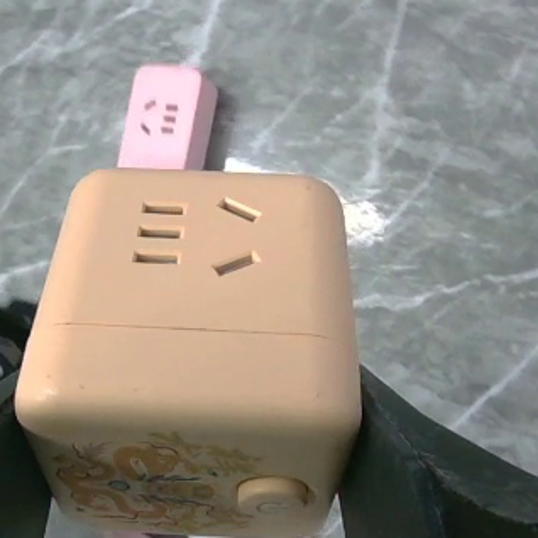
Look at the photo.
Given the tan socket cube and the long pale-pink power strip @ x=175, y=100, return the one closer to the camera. tan socket cube
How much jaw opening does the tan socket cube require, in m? 0.054
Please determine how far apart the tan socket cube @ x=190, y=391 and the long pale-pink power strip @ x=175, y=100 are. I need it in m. 0.289
